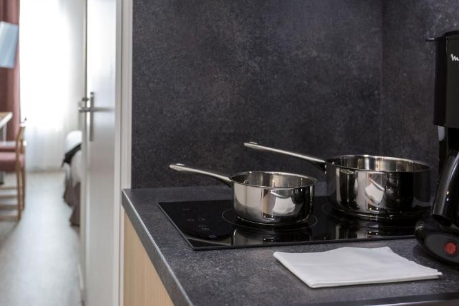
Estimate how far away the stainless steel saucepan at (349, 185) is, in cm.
106.5
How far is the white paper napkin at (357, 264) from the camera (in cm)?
79.2
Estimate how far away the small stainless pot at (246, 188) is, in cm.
101.9
